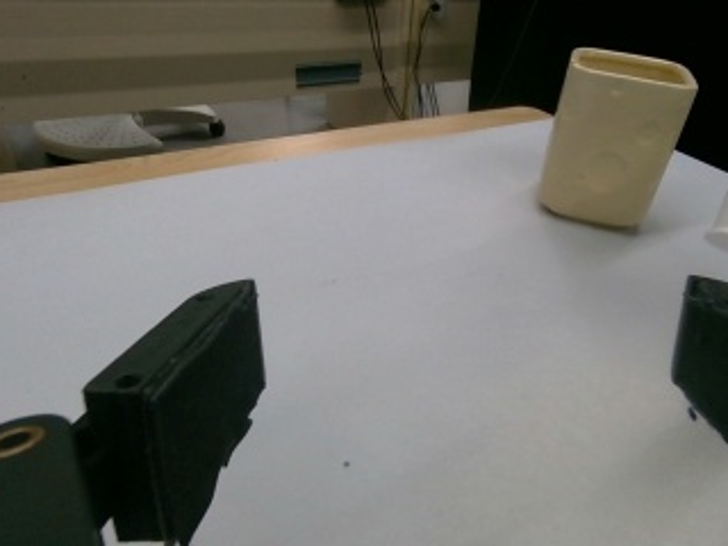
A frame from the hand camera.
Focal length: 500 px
> Between the cup and the image centre, which has the smaller pixel x-coordinate, the centre or the object?
the centre
> Bucketing x into two bins where bin 0 is the right half, which does the cup fall in, column 0 or column 1?
column 0
